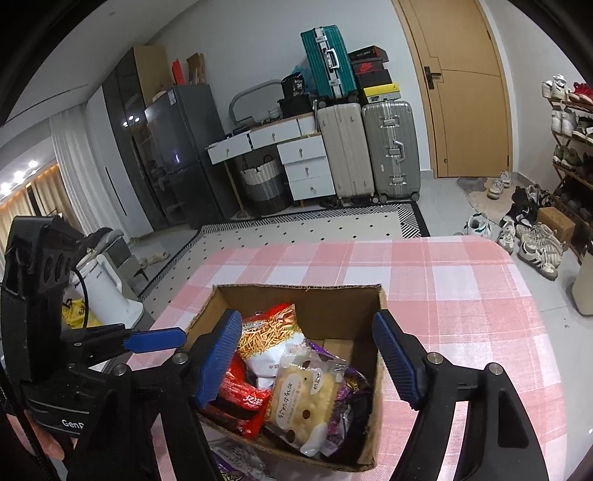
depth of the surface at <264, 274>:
0.49 m.
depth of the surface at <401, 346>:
0.09 m.
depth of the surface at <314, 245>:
0.53 m.
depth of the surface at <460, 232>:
1.22 m.
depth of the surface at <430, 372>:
0.07 m.
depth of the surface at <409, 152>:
1.48 m.
